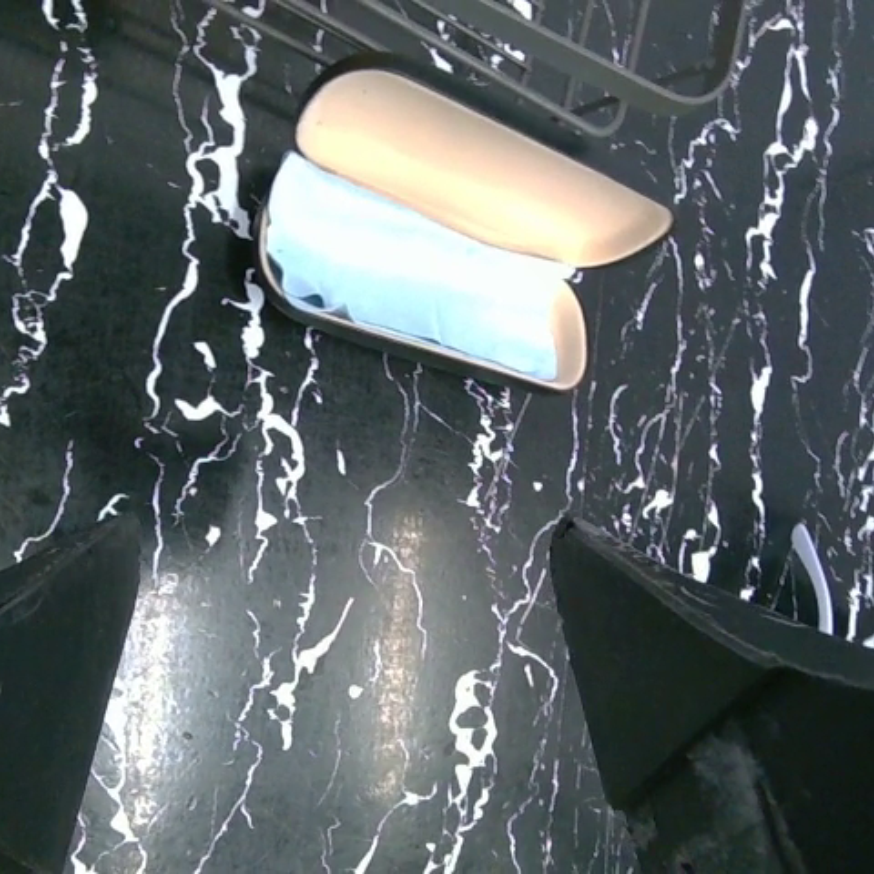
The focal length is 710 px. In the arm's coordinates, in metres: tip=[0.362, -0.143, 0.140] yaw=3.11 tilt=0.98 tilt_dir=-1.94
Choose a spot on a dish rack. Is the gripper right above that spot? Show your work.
Dish rack: pixel (565, 62)
Going straight down, the gripper lands at: (194, 504)
Error right in the picture ≈ 0.084 m
Error up in the picture ≈ 0.138 m
Picture right, in the arm's axes = (cos(yaw), sin(yaw)) = (cos(3.11), sin(3.11)) = (-1.000, 0.032)
Picture up, in the arm's axes = (-sin(yaw), cos(yaw)) = (-0.032, -1.000)
Move = error right × picture right + error up × picture up = 0.084 × (-1.000, 0.032) + 0.138 × (-0.032, -1.000) = (-0.088, -0.135) m
Target = tip + move = (0.362, -0.143) + (-0.088, -0.135) = (0.274, -0.278) m
Distance to move = √((-0.088)² + (-0.135)²) = 0.161 m
Lined up (within 0.02 m)? 0.161 ≥ 0.02, so no
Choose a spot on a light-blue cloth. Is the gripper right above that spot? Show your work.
Light-blue cloth: pixel (355, 255)
Going straight down, the gripper lands at: (194, 504)
Error right in the picture ≈ 0.056 m
Error up in the picture ≈ 0.097 m
Picture right, in the arm's axes = (cos(yaw), sin(yaw)) = (cos(3.11), sin(3.11)) = (-1.000, 0.032)
Picture up, in the arm's axes = (-sin(yaw), cos(yaw)) = (-0.032, -1.000)
Move = error right × picture right + error up × picture up = 0.056 × (-1.000, 0.032) + 0.097 × (-0.032, -1.000) = (-0.059, -0.095) m
Target = tip + move = (0.362, -0.143) + (-0.059, -0.095) = (0.303, -0.238) m
Distance to move = √((-0.059)² + (-0.095)²) = 0.112 m
Lined up (within 0.02 m)? 0.112 ≥ 0.02, so no
